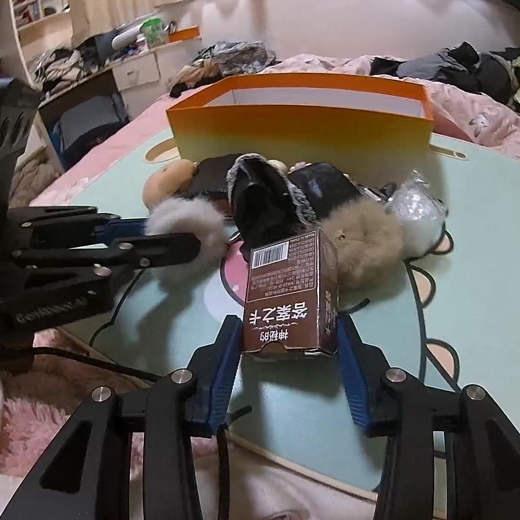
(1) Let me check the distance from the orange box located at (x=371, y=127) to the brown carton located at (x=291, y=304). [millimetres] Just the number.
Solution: 136
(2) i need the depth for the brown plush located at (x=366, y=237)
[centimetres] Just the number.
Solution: 13.8
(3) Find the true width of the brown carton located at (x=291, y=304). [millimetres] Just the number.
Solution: 41
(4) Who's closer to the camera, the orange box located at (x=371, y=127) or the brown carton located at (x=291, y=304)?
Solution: brown carton
